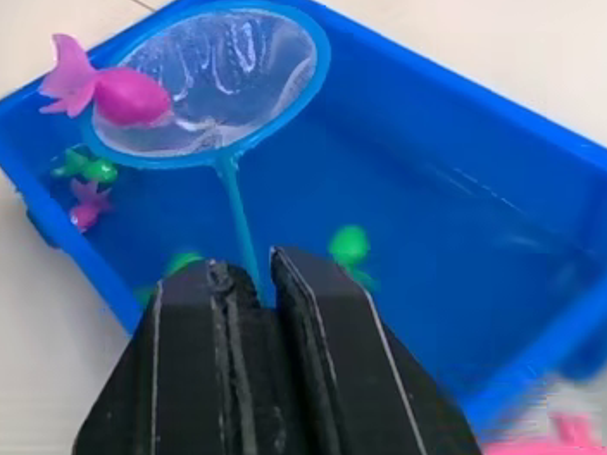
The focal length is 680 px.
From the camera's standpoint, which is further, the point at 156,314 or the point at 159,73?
the point at 159,73

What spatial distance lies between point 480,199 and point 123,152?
21.3cm

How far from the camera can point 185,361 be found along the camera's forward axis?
65 millimetres

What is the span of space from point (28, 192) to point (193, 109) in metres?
0.154

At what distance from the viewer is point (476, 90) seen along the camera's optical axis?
327 millimetres

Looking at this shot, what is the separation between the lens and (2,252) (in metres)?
0.389

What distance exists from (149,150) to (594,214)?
0.202 metres

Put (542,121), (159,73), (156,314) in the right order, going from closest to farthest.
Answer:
1. (156,314)
2. (159,73)
3. (542,121)

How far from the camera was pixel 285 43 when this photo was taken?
19.6 centimetres

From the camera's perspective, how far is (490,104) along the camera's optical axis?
320 millimetres

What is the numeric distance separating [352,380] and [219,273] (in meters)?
0.024

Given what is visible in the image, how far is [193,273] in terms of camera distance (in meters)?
0.080

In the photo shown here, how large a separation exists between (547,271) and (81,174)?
0.244 m

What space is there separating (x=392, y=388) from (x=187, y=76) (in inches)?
6.18

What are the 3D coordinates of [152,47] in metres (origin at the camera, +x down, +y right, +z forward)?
(-0.056, -0.047, 0.205)

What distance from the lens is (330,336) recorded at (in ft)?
0.225

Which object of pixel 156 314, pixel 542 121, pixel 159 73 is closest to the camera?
pixel 156 314

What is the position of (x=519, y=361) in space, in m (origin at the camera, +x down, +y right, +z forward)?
(0.043, 0.068, 0.227)

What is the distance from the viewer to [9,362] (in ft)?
1.114

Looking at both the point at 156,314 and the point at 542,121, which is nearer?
the point at 156,314

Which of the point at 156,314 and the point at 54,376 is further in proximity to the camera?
the point at 54,376

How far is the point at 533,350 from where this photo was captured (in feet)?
0.753

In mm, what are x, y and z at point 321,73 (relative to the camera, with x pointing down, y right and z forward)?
(-43, 5, 189)
